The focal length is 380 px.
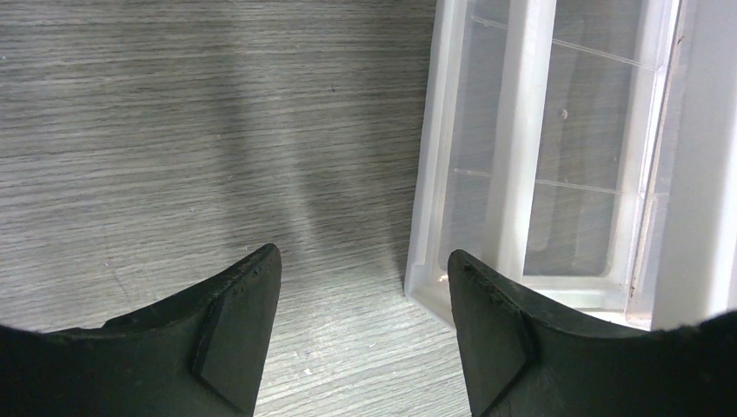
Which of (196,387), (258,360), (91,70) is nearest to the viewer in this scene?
(196,387)

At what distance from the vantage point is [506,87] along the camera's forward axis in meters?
0.132

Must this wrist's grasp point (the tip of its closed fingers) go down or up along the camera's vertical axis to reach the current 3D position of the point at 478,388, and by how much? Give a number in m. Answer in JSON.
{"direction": "down", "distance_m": 0.033}

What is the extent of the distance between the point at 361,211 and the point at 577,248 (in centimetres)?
14.8

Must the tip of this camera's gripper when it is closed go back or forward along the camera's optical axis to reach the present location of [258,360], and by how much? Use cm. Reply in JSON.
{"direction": "back", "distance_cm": 2.9}

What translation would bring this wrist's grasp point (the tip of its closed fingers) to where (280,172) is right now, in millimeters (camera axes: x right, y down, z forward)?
(-40, -37, 33)

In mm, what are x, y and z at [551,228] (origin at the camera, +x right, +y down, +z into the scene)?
(115, 11, 234)

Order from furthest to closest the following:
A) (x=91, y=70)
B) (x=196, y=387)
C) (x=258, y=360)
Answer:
(x=91, y=70)
(x=258, y=360)
(x=196, y=387)

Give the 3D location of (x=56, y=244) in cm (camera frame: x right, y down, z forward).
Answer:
(-13.2, 1.4, 15.7)

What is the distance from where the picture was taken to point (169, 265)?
171 millimetres

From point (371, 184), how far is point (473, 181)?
0.061 metres

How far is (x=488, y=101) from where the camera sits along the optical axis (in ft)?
0.697

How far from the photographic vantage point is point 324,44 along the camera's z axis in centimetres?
18.3

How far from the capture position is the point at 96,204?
160mm

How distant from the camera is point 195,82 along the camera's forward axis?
168 mm

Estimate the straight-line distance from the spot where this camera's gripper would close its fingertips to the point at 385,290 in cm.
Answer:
6.2

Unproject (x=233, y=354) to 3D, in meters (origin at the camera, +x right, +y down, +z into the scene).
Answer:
(-0.035, 0.037, 0.098)

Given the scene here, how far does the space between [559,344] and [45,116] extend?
0.646 feet

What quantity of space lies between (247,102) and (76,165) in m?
0.076

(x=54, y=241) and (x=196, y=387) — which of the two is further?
(x=54, y=241)

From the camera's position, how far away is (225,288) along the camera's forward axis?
0.319 ft

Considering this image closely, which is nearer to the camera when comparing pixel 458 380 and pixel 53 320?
pixel 53 320

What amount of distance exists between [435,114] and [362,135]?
0.128 feet

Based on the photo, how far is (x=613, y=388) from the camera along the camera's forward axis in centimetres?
5.3

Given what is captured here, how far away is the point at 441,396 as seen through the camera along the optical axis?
0.727ft

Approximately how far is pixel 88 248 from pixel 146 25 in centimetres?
9.9
